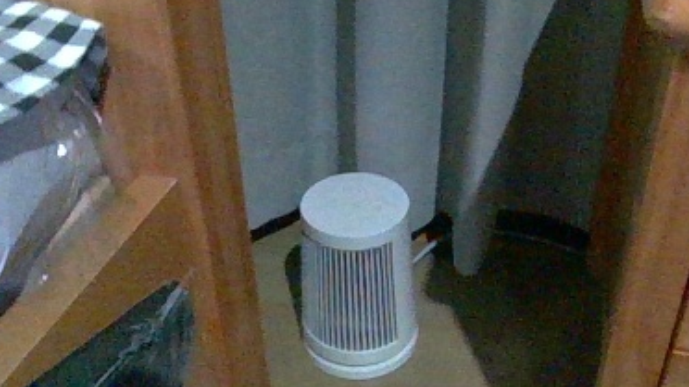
Q1. Suppose the frame were flipped horizontally; would the wooden bed post @ <187, 132> then be leftward of the small white ribbed canister @ <360, 271>?
1. no
2. yes
A1. 1

Q2. Relative to the wooden bed post @ <187, 132>, does the small white ribbed canister @ <360, 271> belong to the background or the foreground of the shot?
1. the background
2. the foreground
A2. 1

Q3. If one person said the wooden bed post @ <187, 132> is left of the small white ribbed canister @ <360, 271> and another said the small white ribbed canister @ <360, 271> is left of the wooden bed post @ <187, 132>, which claim would be right, the second claim or the first claim?
1. the second claim
2. the first claim
A3. 2

Q4. Pulled directly away from the camera, would the small white ribbed canister @ <360, 271> lead the way ahead of the wooden bed post @ <187, 132>?
1. yes
2. no
A4. 1

